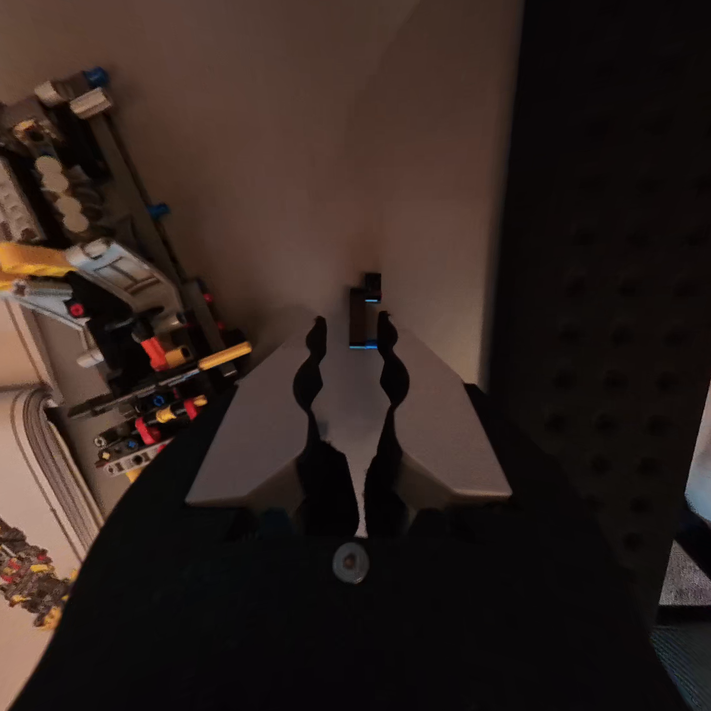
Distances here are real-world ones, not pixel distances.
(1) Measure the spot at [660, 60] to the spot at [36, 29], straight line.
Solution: 28 cm
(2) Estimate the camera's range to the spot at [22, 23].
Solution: 14 cm
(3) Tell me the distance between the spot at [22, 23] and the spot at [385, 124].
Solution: 18 cm
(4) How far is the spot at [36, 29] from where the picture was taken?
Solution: 14 cm
